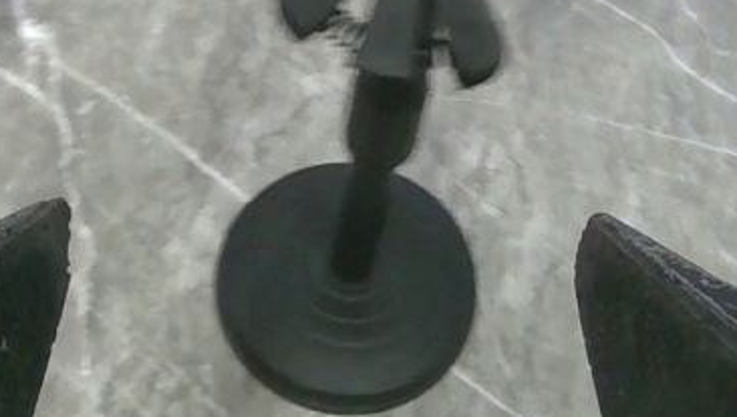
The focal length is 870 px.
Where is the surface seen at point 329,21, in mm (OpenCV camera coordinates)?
(-9, -41, 189)

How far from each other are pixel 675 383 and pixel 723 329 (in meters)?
0.013

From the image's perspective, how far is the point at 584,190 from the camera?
41.4cm

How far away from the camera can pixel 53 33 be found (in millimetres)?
423

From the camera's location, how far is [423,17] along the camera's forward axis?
7.23 inches

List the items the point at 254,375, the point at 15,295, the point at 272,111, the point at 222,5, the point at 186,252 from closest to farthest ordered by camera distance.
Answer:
the point at 15,295 → the point at 254,375 → the point at 186,252 → the point at 272,111 → the point at 222,5

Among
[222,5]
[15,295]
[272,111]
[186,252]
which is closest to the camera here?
[15,295]

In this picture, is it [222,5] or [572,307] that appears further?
[222,5]

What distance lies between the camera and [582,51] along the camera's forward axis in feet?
1.505

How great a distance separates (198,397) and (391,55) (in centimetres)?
20.1

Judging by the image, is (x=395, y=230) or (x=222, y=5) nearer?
(x=395, y=230)

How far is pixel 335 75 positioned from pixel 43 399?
0.654 feet

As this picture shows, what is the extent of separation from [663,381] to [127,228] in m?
0.300

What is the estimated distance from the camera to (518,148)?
42.1 centimetres

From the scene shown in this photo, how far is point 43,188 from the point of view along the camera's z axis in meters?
0.380

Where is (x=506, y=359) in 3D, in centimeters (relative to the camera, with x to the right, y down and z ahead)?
(5.7, 6.1, 36.6)

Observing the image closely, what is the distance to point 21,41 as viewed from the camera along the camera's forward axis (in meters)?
0.418

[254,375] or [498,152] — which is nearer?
[254,375]

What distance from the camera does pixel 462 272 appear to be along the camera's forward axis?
1.218ft

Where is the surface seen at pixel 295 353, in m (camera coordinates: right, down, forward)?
(-0.029, 0.055, 0.342)

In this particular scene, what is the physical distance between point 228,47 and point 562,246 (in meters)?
0.189

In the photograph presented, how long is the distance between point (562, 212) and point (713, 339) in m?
0.316

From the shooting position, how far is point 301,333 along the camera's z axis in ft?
1.134
